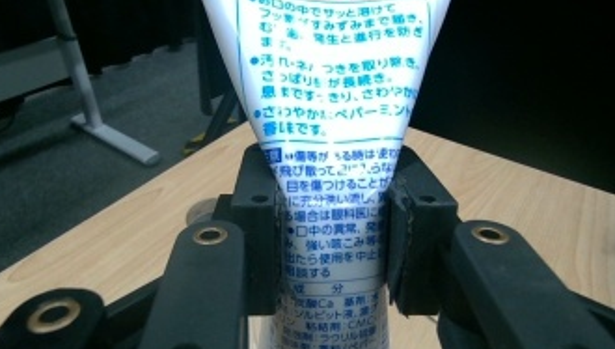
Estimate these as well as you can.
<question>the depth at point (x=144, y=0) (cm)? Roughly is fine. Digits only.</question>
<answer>199</answer>
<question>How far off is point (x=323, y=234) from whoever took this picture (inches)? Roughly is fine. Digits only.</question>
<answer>4</answer>
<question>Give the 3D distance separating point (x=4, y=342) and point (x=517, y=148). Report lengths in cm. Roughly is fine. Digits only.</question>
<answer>67</answer>
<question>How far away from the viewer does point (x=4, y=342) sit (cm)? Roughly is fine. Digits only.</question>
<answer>5</answer>
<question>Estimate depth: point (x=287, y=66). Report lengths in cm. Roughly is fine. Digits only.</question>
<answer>9</answer>
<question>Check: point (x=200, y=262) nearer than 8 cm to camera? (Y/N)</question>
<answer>Y.</answer>
